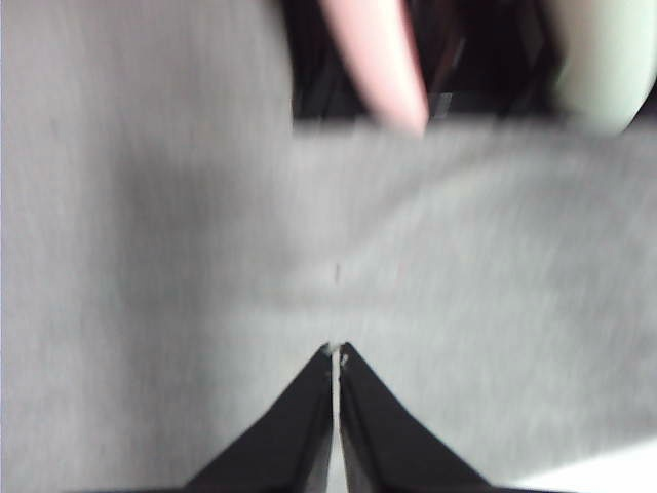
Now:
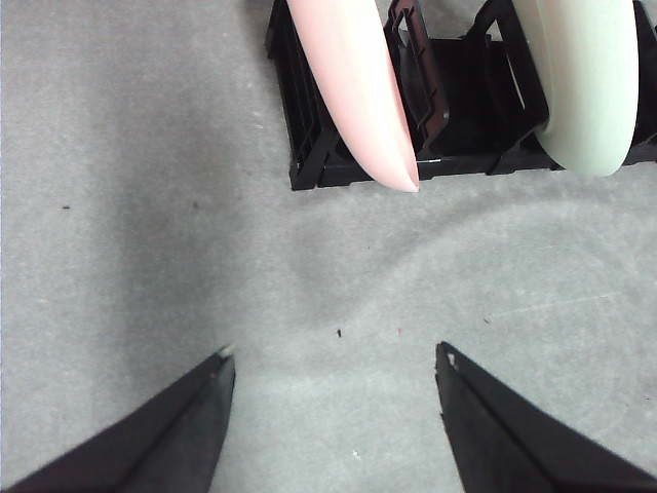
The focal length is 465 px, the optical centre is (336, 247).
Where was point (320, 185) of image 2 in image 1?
[322, 120]
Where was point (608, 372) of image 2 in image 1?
[609, 320]
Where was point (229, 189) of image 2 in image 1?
[228, 120]
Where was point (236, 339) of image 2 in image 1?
[233, 270]
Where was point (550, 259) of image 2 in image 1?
[556, 206]
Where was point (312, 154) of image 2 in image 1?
[313, 81]
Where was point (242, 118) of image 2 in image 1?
[243, 49]
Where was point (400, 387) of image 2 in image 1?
[397, 325]
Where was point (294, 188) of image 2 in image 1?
[294, 122]
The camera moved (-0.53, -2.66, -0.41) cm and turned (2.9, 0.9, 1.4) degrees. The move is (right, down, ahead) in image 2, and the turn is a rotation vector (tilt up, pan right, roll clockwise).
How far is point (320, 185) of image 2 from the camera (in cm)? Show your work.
Same point in image 1: (322, 120)
Lens distortion: small
With the camera's turn undone = (322, 120) rotated by (-2.9, -0.9, -1.4) degrees = (312, 145)
Shift in y = 145 − 185 = -40 px
Pixels from centre = 145 − 247 = -102 px
Depth = (focal length × move down − pixels from centre × move ahead) ÷ shift = (465 × (-2.66) − (-102) × (-0.41)) ÷ (-40) = (-1236.9 − 41.82) ÷ (-40) = -1278.72 ÷ (-40) = 32.0 cm
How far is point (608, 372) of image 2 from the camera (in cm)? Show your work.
Same point in image 1: (609, 320)
Lens distortion: small
With the camera's turn undone = (609, 320) rotated by (-2.9, -0.9, -1.4) degrees = (604, 337)
Shift in y = 337 − 372 = -35 px
Pixels from centre = 337 − 247 = 90 px
Depth = (focal length × move down − pixels from centre × move ahead) ÷ shift = (465 × (-2.66) − 90 × (-0.41)) ÷ (-35) = (-1236.9 − (-36.9)) ÷ (-35) = -1200 ÷ (-35) = 34.3 cm
